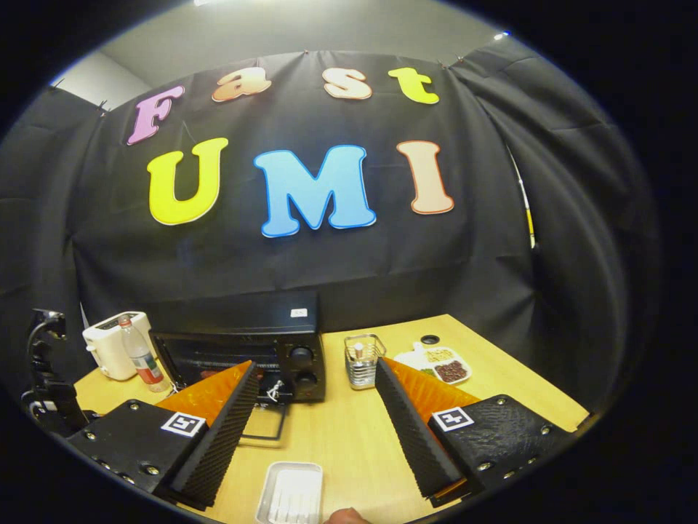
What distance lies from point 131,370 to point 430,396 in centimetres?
70.0

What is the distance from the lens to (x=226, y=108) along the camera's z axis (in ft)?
1.864

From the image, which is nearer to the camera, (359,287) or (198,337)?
(198,337)

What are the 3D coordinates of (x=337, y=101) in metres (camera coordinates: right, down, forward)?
(-0.012, -0.627, 0.625)

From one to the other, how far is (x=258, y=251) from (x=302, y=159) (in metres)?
0.341

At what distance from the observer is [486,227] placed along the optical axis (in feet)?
2.320

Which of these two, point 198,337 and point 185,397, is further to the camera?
point 198,337

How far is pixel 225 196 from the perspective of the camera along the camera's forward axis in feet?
1.997

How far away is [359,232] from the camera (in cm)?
67.5

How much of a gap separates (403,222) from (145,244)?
857 millimetres

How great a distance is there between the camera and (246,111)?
22.92 inches

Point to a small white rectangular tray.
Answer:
(291, 493)

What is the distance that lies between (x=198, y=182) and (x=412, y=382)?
78.5 cm

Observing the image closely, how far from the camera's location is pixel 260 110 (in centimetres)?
59.0

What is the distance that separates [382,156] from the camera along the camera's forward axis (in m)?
0.663

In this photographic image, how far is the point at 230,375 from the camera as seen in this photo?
10.8 centimetres

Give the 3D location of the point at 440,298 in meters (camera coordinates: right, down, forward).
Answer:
(0.310, 0.135, 0.728)

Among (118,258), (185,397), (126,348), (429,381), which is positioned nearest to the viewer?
(185,397)
